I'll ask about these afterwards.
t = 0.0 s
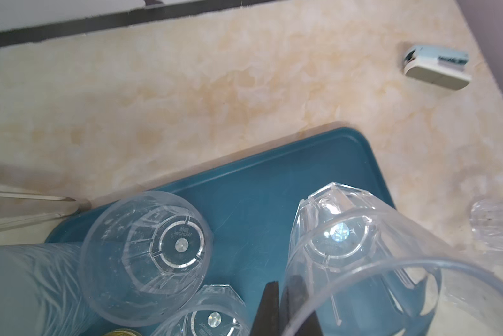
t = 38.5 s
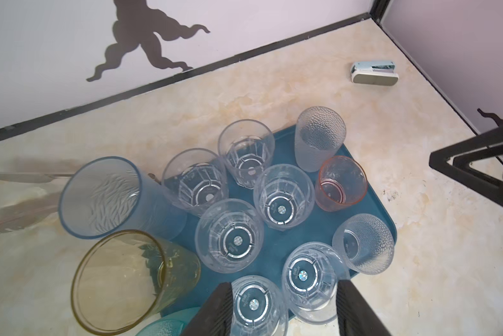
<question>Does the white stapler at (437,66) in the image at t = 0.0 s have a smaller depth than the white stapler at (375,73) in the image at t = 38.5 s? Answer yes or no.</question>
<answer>yes</answer>
